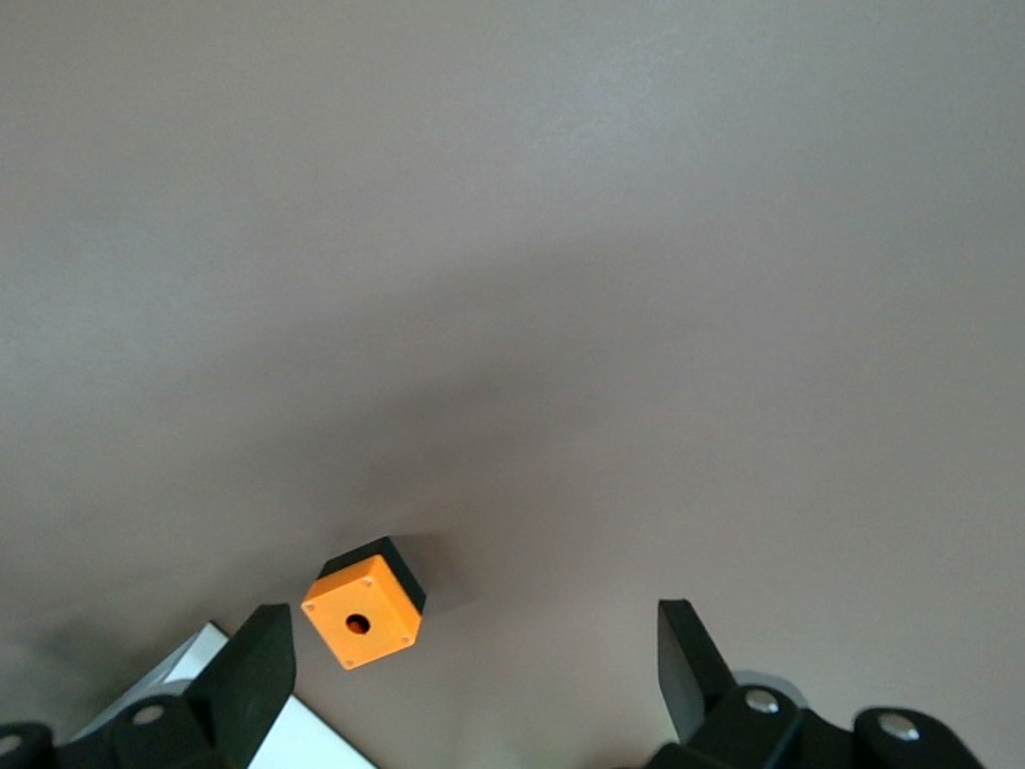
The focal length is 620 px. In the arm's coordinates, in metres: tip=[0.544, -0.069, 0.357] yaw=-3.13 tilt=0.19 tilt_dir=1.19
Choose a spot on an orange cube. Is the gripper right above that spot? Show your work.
Orange cube: at (365, 601)
Where the gripper would land: (531, 331)
Error right in the picture ~ -0.138 m
Error up in the picture ~ -0.221 m
Picture right, in the arm's axes = (cos(yaw), sin(yaw)) = (cos(-3.13), sin(-3.13)) = (-1.000, -0.012)
Picture up, in the arm's axes = (-sin(yaw), cos(yaw)) = (0.012, -1.000)
Move = error right * picture right + error up * picture up = -0.138 * (-1.000, -0.012) + (-0.221) * (0.012, -1.000) = (0.135, 0.223) m
Goal = tip + move = (0.544, -0.069) + (0.135, 0.223) = (0.679, 0.154) m
Distance to move = sqrt(0.135**2 + 0.223**2) = 0.261 m
Lined up (within 0.02 m)? 0.261 >= 0.02, so no
